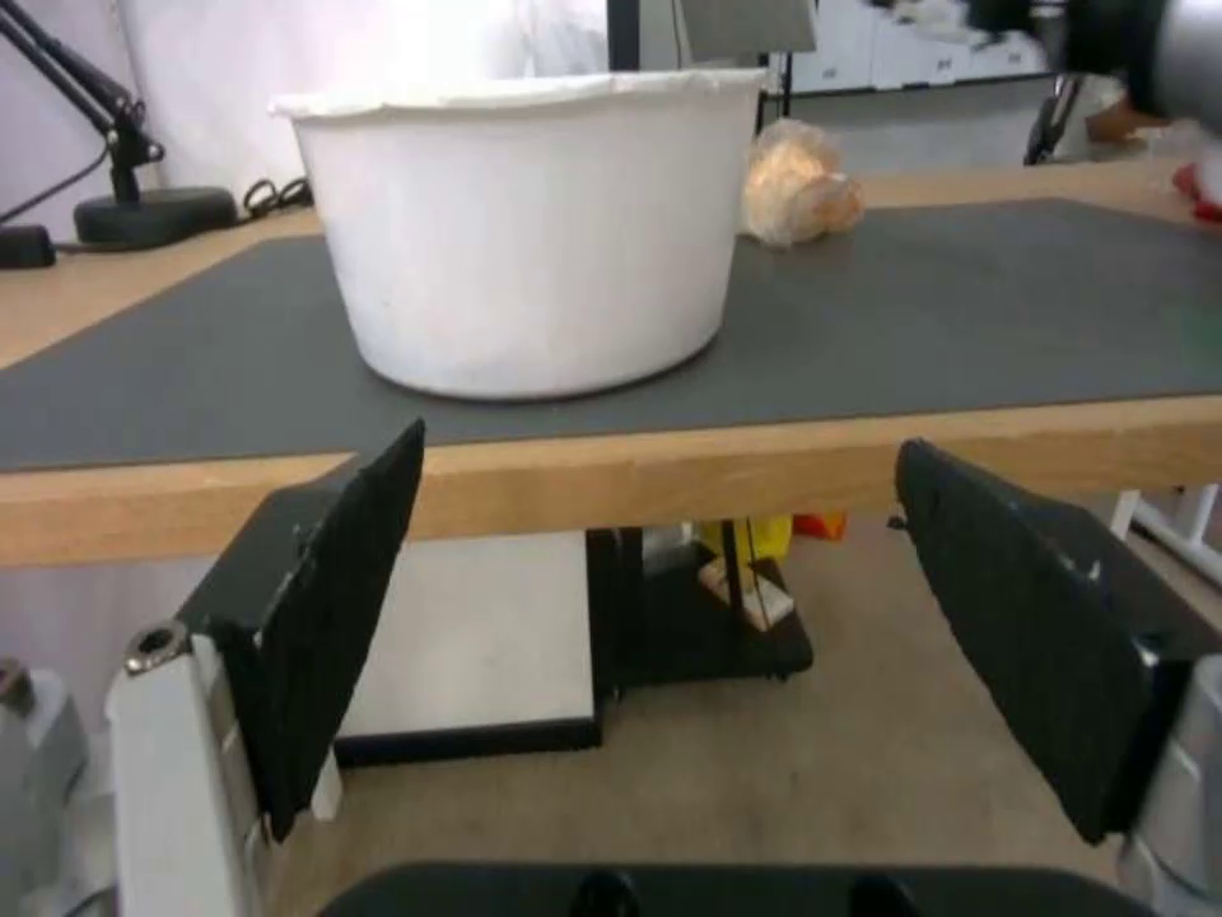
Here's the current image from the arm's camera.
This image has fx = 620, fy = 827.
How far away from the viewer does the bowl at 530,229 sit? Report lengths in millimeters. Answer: 238 mm.
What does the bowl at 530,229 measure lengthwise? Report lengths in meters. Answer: 0.190 m.
